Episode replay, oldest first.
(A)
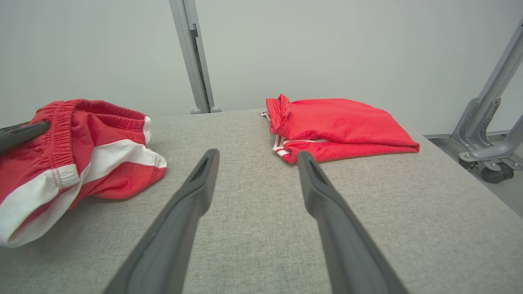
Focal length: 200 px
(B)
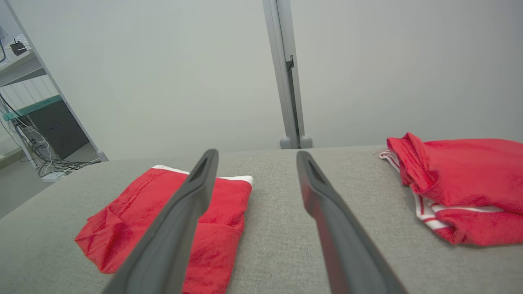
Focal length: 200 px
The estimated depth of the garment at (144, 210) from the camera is 22.5 centimetres.
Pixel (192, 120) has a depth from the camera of 75.9 centimetres.
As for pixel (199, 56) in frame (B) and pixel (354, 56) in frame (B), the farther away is pixel (199, 56) in frame (B).
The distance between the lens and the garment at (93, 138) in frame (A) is 19.8 centimetres.
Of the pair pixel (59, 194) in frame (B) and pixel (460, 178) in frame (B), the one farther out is pixel (59, 194) in frame (B).
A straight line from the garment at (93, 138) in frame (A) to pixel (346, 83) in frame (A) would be 69.0 centimetres long.
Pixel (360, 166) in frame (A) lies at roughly 25.6 centimetres from the camera.
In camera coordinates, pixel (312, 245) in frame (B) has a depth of 20.4 centimetres.
